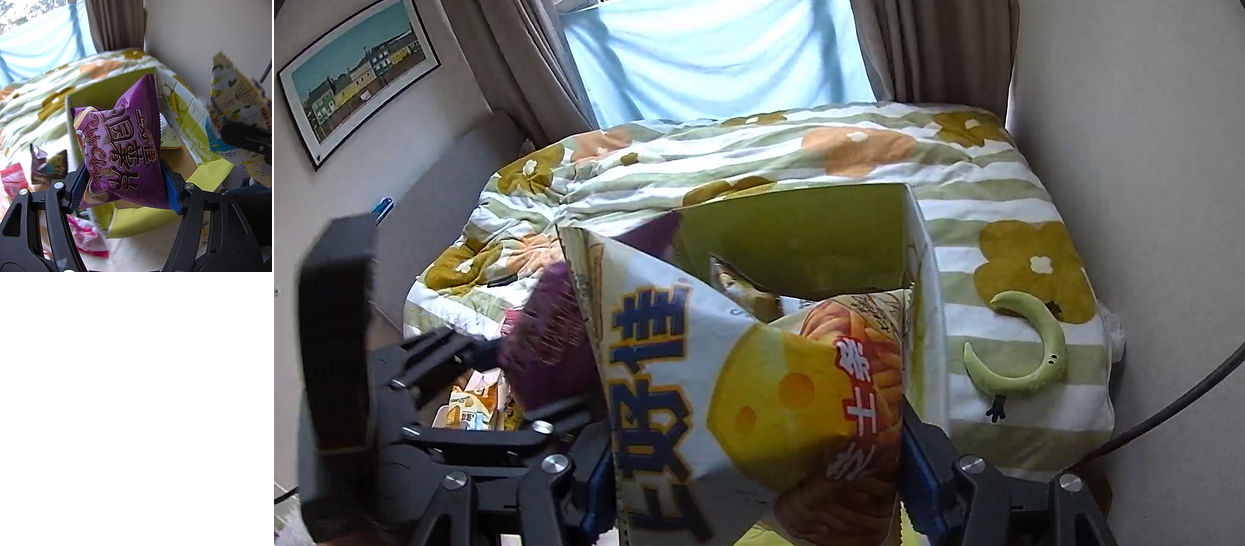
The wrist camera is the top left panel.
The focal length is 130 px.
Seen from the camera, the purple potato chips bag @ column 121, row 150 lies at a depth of 87 mm.
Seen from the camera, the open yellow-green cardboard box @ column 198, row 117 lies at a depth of 249 mm.
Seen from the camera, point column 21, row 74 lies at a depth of 886 mm.
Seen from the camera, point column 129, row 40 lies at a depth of 1131 mm.
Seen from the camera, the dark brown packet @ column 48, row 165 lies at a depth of 229 mm.
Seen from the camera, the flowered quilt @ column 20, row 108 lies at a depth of 622 mm.
